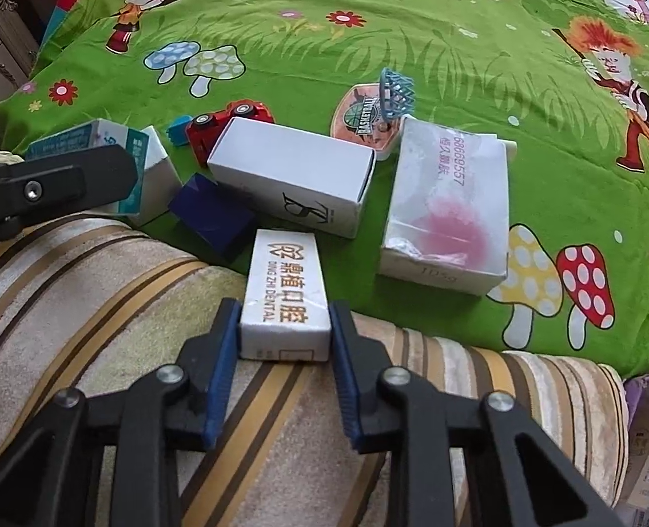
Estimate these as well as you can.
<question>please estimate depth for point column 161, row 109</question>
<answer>24 cm, roughly.</answer>
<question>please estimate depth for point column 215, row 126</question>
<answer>19 cm, roughly.</answer>
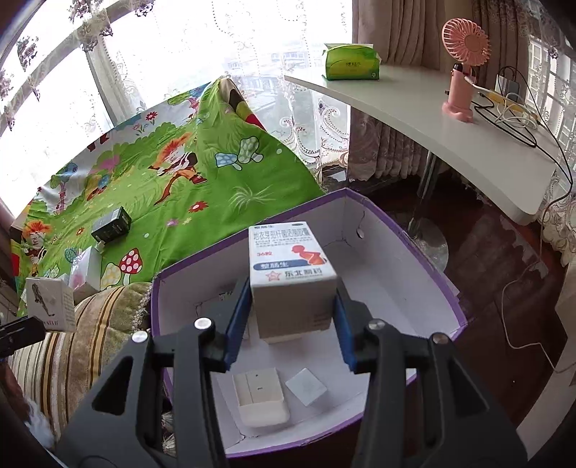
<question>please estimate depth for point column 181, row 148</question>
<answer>50 cm, roughly.</answer>
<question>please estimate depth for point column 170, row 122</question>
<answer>55 cm, roughly.</answer>
